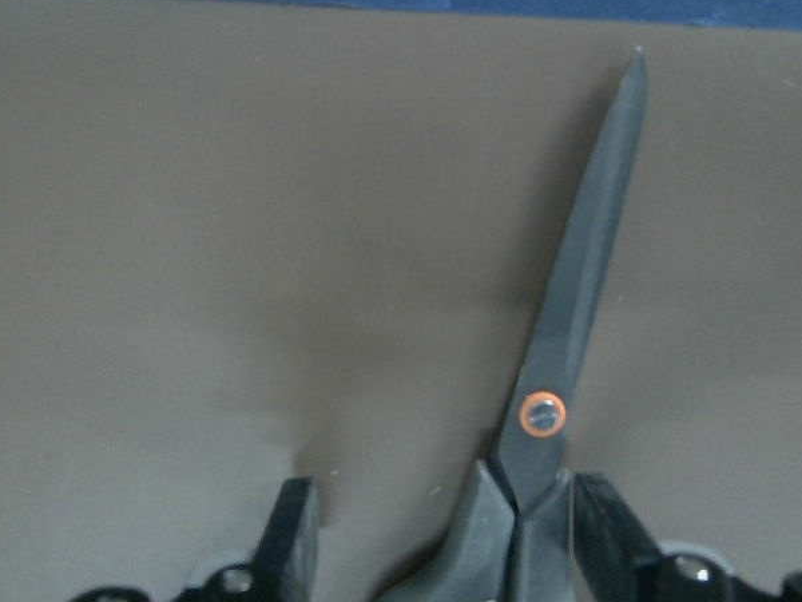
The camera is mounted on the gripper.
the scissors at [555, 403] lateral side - right
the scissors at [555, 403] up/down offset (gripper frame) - up 3.1 cm
